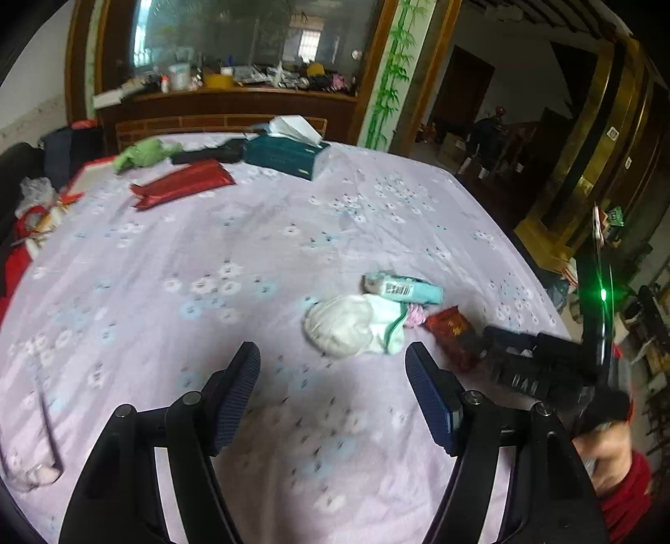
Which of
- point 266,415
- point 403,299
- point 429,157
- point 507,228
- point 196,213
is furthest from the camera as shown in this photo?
point 429,157

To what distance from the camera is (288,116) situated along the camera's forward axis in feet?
1.375

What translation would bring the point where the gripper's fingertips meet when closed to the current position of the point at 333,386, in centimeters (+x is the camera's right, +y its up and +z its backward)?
(0.1, -5.7, -7.7)

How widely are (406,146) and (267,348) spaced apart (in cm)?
114.3

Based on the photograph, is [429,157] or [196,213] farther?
[429,157]

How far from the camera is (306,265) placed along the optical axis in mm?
297

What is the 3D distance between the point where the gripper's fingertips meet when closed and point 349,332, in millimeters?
64

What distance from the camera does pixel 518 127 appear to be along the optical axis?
2.060m

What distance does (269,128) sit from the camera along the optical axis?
0.439m

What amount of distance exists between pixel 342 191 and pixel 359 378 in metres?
0.327

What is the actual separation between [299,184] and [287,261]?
0.193 metres

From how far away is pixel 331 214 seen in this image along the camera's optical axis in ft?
1.247

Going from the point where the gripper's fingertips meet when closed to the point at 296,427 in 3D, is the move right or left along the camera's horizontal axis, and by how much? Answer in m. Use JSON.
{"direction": "left", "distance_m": 0.029}

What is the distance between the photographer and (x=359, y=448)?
0.173 meters

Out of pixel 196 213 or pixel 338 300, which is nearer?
pixel 338 300

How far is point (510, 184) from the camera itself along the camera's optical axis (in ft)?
8.122

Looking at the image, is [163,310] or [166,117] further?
[166,117]

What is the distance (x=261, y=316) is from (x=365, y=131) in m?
1.155

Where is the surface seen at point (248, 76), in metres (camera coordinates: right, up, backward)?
(-0.335, 0.797, -0.741)

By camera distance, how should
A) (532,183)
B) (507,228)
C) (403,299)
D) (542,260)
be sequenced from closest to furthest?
(403,299) → (542,260) → (507,228) → (532,183)

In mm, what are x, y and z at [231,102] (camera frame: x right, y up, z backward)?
(-385, 664, -747)

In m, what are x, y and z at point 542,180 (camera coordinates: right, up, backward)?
(2.534, 1.192, -2.175)

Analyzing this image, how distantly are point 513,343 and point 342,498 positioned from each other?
21.2 centimetres

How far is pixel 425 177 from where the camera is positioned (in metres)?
0.594

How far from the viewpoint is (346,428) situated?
18.3 centimetres

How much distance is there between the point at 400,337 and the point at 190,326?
205 mm

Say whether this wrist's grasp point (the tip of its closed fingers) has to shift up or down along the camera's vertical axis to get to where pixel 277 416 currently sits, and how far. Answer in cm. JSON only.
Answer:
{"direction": "down", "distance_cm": 7.4}
